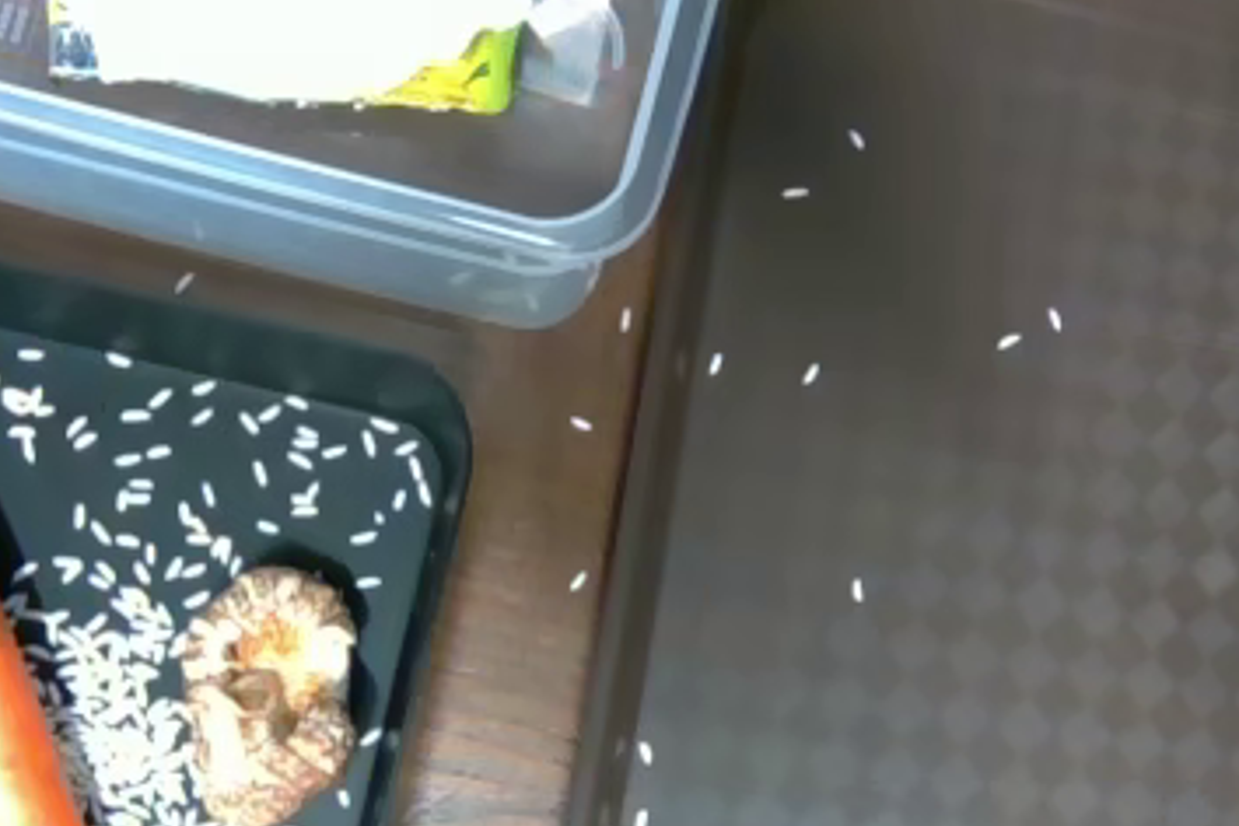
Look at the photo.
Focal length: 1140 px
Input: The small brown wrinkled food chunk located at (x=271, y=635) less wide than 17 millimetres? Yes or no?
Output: No.
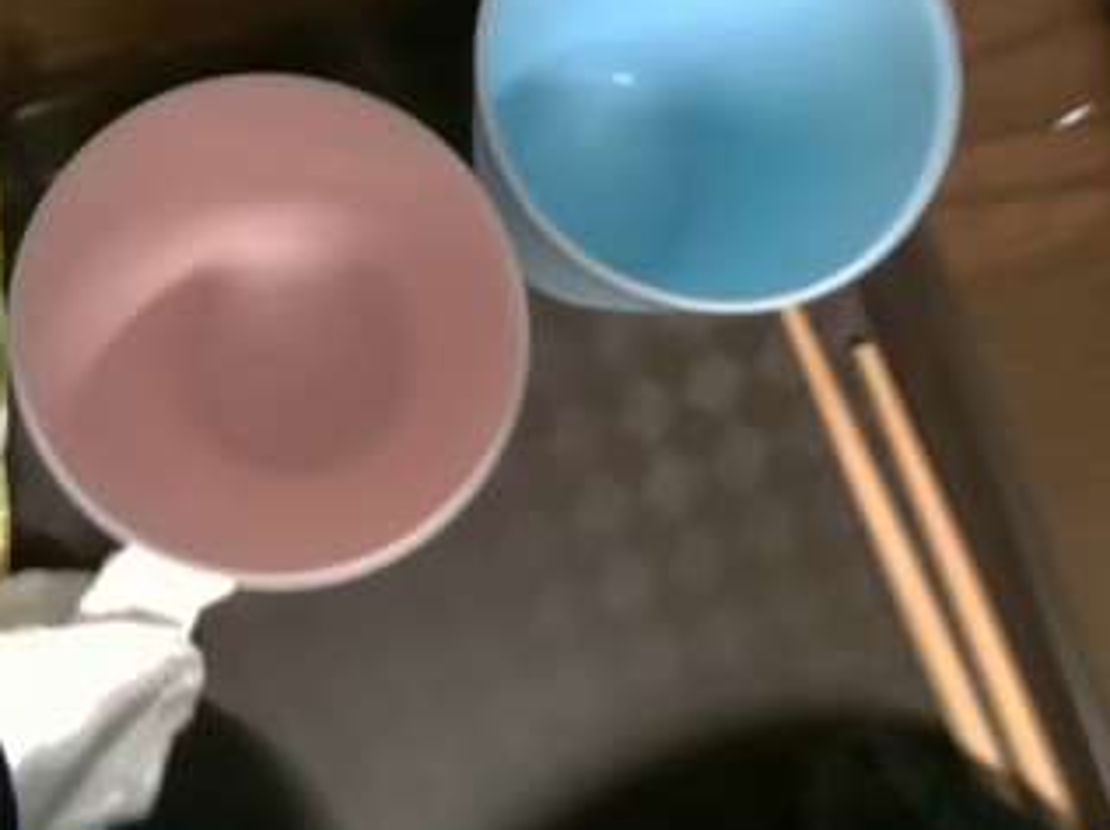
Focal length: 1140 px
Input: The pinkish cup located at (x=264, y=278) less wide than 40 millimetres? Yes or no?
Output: No.
